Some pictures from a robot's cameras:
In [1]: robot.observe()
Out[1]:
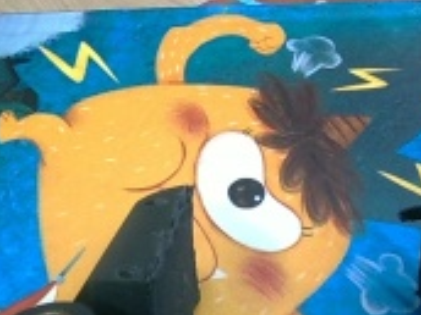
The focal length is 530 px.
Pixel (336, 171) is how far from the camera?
124 millimeters
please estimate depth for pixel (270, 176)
125 millimeters
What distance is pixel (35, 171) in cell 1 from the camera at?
132 millimeters
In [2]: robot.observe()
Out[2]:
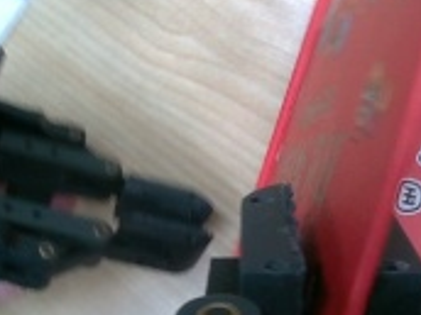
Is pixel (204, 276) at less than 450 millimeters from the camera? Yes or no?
yes
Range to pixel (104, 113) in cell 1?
142 millimeters
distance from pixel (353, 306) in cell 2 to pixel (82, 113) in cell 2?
249 millimeters
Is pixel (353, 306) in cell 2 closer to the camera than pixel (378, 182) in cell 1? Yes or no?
yes
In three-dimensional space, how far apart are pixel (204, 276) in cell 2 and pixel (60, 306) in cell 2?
88 millimeters
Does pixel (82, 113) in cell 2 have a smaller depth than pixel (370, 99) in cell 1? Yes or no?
no
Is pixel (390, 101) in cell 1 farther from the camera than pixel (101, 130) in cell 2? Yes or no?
no
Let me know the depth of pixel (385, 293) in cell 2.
72 millimeters
